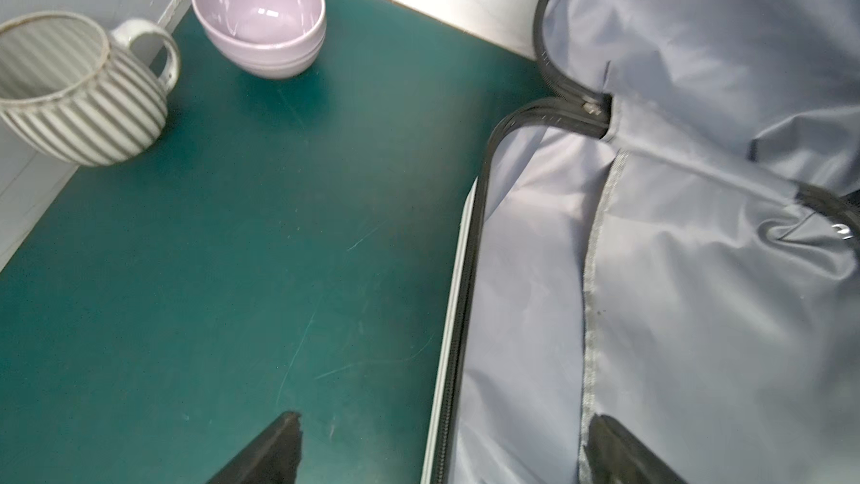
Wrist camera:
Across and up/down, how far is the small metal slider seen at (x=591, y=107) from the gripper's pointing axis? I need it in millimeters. 128 mm right, 69 mm up
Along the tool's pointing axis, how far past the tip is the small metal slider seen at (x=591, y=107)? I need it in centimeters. 24.6 cm
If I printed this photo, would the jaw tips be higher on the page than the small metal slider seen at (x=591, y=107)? no
